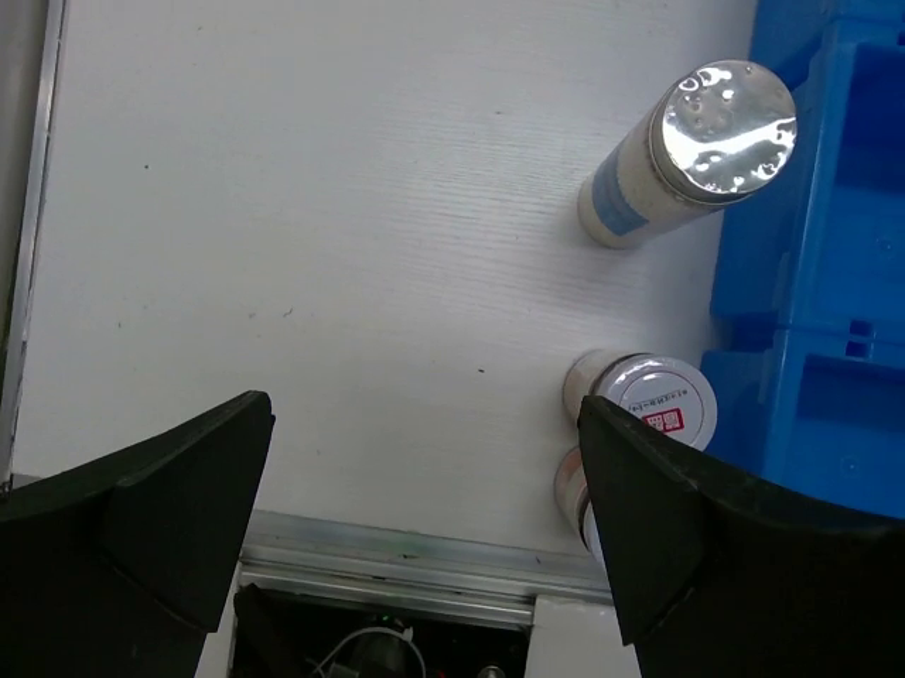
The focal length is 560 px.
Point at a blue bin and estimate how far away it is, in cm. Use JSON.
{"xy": [812, 250], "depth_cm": 26.6}
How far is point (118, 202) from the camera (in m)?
0.384
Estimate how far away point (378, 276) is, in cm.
38.1
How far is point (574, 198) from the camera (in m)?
0.378
